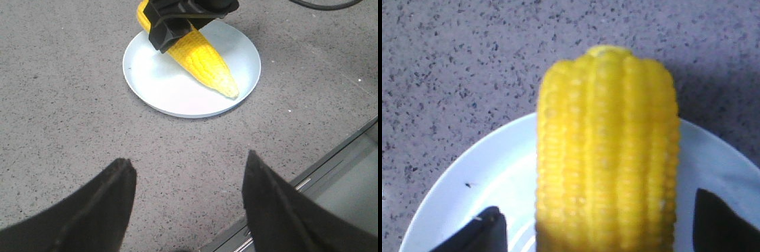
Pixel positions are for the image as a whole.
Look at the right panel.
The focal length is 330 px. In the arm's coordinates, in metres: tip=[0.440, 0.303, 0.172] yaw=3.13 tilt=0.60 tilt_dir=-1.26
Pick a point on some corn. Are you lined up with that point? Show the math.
Corn: pixel (608, 178)
Where the gripper would land, going straight down: (604, 227)
Error right in the image: about 0.007 m
Error up in the image: about 0.015 m
Image right, in the arm's axes = (cos(yaw), sin(yaw)) = (cos(3.13), sin(3.13)) = (-1.000, 0.012)
Image up, in the arm's axes = (-sin(yaw), cos(yaw)) = (-0.012, -1.000)
Move = error right * image right + error up * image up = 0.007 * (-1.000, 0.012) + 0.015 * (-0.012, -1.000) = (-0.007, -0.015) m
New position = tip + move = (0.440, 0.303) + (-0.007, -0.015) = (0.433, 0.288) m
Distance to move = sqrt((-0.007)^2 + (-0.015)^2) = 0.017 m
Lined up (within 0.02 m)? 0.017 < 0.02, so yes
